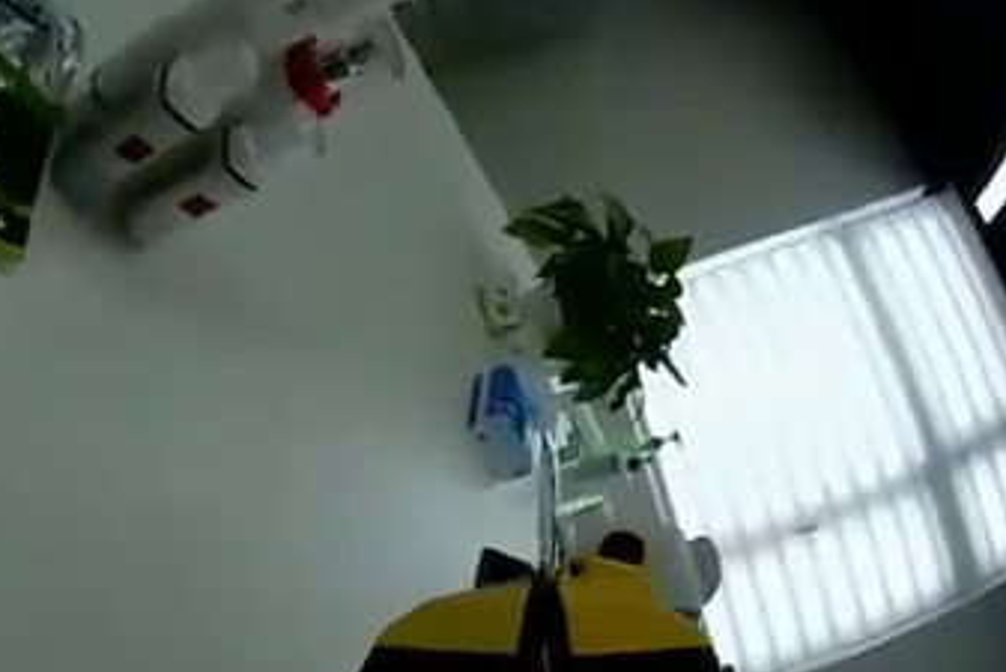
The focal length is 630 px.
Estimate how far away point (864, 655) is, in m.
1.901
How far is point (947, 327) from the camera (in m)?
2.273
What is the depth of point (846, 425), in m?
2.248
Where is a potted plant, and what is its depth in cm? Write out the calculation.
Pixel: (610, 276)
Endpoints: (594, 215), (638, 389)
Span in pixels = sqrt((638 - 594)^2 + (389 - 215)^2) = 179 px
True span: about 32.5 cm
Depth = focal length * true span / span in pixels = 630 * 32.5 / 179 = 114.4 cm
